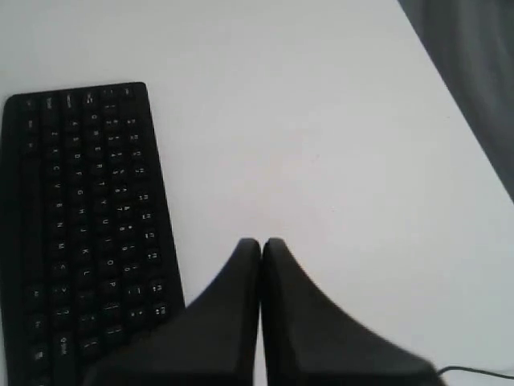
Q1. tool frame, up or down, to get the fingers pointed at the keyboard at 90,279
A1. down

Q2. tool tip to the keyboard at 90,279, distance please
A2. 265 millimetres

